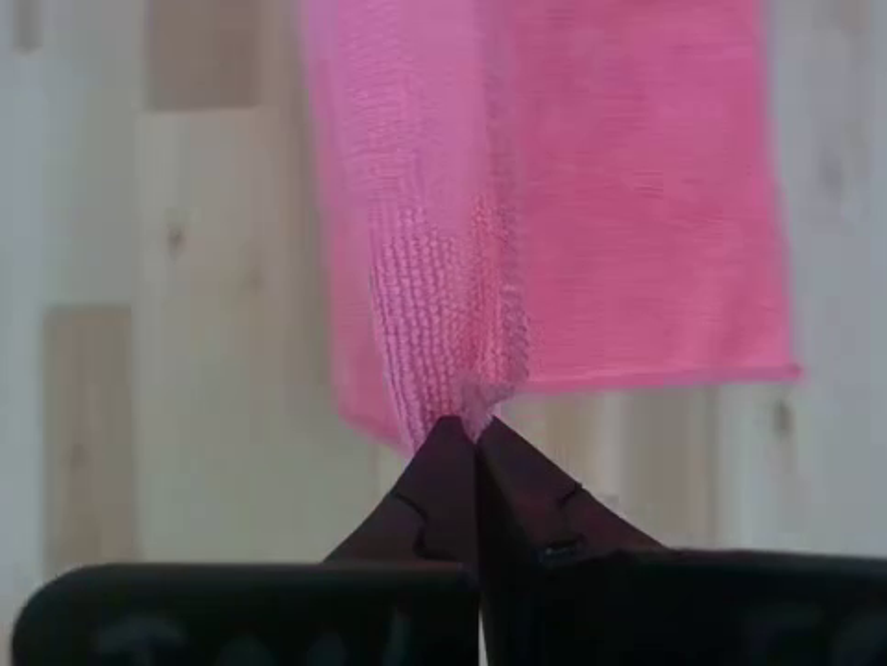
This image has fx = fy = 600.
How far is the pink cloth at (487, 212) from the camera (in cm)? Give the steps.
True size ≈ 16.2 cm
Edge pixels: (326, 226), (774, 189)
Apparent size = √((774 − 326)² + (226 − 189)²) = 450 px
Depth = focal length × true size ÷ apparent size = 600 × 16.2 ÷ 450 = 21.6 cm
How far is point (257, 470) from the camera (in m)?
0.227
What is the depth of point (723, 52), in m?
0.214
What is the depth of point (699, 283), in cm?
21.4
